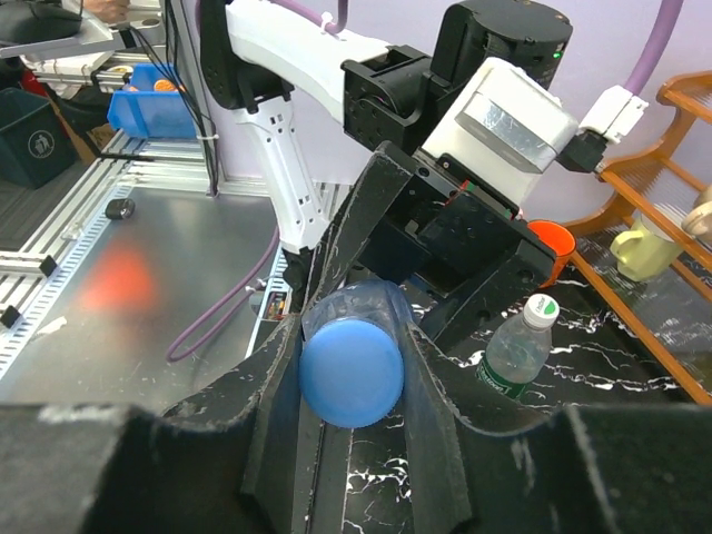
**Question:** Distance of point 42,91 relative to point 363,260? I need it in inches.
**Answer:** approximately 100.1 in

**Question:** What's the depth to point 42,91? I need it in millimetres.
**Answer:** approximately 2098 mm

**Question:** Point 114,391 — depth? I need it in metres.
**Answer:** approximately 0.608 m

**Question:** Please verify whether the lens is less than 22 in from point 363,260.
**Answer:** yep

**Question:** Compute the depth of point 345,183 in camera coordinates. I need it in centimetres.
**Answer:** approximately 91.2 cm

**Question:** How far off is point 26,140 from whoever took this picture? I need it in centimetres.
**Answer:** approximately 197.3 cm

